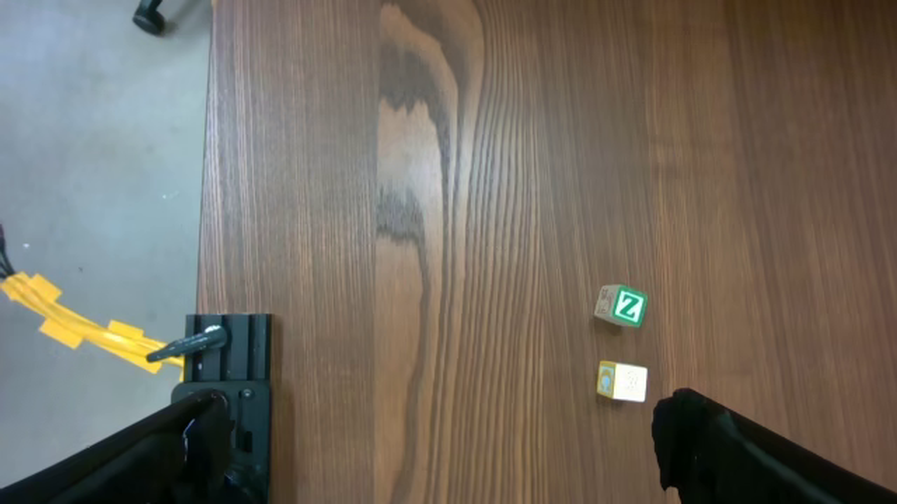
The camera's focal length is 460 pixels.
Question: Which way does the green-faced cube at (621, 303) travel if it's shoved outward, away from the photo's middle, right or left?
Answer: right

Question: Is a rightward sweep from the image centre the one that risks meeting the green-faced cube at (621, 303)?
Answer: yes

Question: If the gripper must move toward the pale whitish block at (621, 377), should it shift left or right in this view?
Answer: right

